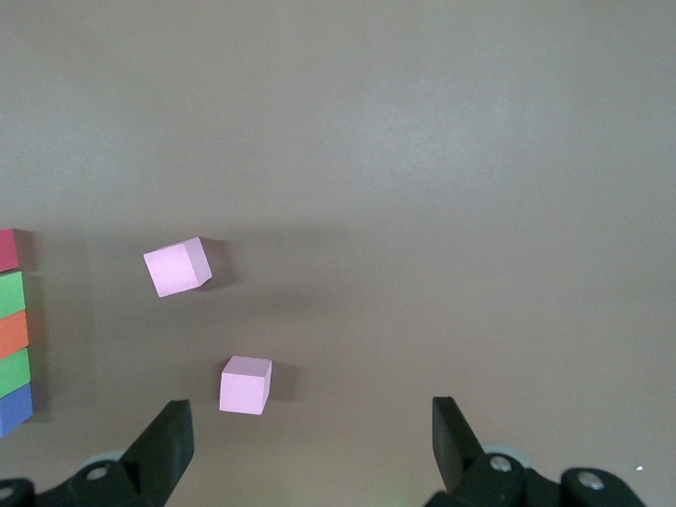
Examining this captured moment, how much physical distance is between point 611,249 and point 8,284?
0.882m

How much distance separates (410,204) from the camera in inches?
23.05

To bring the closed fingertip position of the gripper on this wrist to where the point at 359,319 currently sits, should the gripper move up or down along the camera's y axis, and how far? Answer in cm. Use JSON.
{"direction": "down", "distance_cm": 3.8}

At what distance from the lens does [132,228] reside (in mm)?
604

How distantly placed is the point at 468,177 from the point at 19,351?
2.377 feet

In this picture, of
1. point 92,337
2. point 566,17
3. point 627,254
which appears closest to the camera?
point 566,17

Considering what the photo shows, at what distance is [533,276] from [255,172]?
0.434 m

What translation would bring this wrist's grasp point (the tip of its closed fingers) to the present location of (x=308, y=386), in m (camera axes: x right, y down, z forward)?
(-0.039, 0.147, 0.481)

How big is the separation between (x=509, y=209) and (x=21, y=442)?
0.862 meters

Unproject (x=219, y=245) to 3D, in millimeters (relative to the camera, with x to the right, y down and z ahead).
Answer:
(-180, -14, 605)

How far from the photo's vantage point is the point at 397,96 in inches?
21.96

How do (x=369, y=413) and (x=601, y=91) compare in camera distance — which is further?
(x=369, y=413)

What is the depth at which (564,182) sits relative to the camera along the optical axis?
0.572 metres

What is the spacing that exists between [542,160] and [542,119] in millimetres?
54

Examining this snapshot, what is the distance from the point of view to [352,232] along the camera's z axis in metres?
0.596

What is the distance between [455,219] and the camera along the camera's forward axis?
0.587 meters

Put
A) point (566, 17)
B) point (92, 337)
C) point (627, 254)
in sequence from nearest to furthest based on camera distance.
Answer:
point (566, 17) → point (627, 254) → point (92, 337)

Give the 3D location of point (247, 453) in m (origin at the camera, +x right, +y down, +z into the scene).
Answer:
(-0.153, 0.328, 0.671)

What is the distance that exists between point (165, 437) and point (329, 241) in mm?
482

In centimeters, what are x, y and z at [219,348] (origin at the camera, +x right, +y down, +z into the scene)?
(-18.9, 14.5, 63.6)

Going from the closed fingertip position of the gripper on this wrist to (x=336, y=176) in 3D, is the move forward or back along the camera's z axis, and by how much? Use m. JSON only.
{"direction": "forward", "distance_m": 0.417}

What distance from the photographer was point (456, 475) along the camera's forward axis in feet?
0.400

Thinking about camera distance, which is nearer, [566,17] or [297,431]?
[566,17]

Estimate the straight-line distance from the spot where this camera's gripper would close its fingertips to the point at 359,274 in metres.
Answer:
0.447

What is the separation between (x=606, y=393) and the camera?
0.631 m

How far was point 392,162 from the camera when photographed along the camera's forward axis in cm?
57.5

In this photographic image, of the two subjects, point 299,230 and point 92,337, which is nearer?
point 299,230
